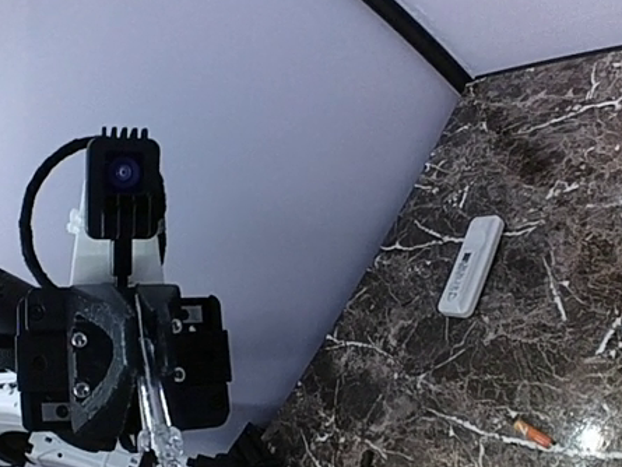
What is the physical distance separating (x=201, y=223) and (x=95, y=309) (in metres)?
0.52

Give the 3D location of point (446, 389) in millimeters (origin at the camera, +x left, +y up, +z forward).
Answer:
(-149, -165, 486)

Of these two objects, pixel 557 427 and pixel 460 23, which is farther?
pixel 460 23

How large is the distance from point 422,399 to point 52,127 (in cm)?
58.6

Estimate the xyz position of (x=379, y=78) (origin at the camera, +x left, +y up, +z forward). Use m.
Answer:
(-0.122, 0.265, 0.794)

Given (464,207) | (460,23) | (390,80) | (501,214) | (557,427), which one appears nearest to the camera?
(557,427)

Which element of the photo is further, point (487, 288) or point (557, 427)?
point (487, 288)

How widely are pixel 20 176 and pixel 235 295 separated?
35.9 centimetres

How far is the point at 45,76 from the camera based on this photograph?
0.57 metres

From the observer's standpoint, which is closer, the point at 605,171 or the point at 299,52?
the point at 605,171

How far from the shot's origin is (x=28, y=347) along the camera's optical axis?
0.606ft

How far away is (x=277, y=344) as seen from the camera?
0.74 meters

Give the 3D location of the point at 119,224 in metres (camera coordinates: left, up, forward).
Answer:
(0.089, 0.005, 0.210)

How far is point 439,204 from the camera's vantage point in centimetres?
69.1

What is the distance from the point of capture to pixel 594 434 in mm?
327

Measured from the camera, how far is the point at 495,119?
0.69 meters

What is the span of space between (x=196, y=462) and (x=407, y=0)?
0.77 meters

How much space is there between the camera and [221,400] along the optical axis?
8.47 inches

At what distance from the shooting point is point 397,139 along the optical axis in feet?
2.67

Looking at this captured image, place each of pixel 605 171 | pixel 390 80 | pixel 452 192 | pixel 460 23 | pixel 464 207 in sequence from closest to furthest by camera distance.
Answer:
pixel 605 171, pixel 464 207, pixel 452 192, pixel 460 23, pixel 390 80

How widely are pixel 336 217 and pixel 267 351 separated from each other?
239mm

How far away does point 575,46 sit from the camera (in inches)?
24.01

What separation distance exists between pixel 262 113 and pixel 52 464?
561mm
